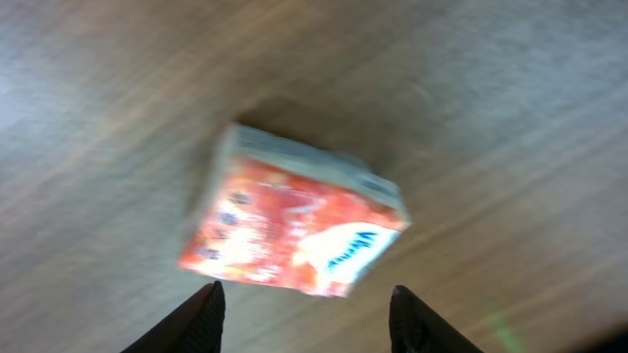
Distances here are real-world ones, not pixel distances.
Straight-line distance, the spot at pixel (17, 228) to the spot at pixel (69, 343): 7.4 centimeters.
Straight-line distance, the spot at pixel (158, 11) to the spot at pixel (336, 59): 5.9 centimeters.
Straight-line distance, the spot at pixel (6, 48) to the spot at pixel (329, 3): 9.9 centimeters.
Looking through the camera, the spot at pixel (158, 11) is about 10.3 centimeters away.
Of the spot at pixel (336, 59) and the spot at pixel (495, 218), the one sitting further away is the spot at pixel (495, 218).
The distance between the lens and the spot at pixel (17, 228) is 13.0 centimeters.
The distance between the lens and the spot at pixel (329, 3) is 11.2 centimeters.
